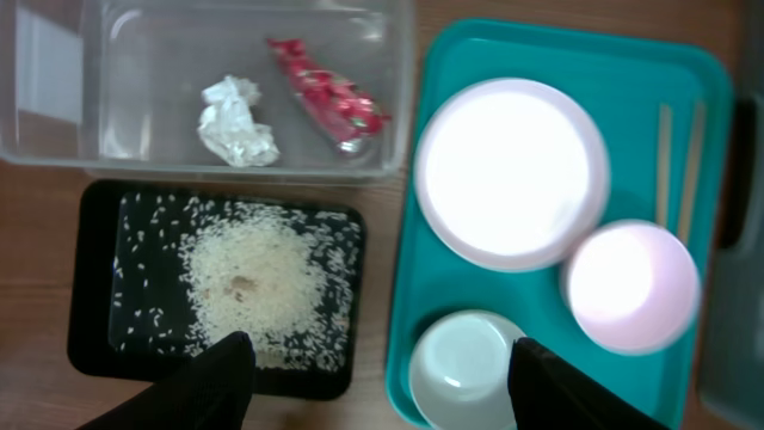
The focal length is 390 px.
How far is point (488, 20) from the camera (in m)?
0.376
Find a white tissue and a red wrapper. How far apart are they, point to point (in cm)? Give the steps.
White tissue: pixel (236, 137), depth ≈ 35.6 cm
Red wrapper: pixel (340, 106), depth ≈ 34.6 cm
Gap in the image plane ≈ 10.0 cm
Depth gap = 35.6 − 34.6 = 1.0 cm
Distance = √(gap in the image plane² + depth gap²) = √(10.0² + 1.0²) = 10.0 cm
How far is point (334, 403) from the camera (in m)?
0.403
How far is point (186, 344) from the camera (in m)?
0.397
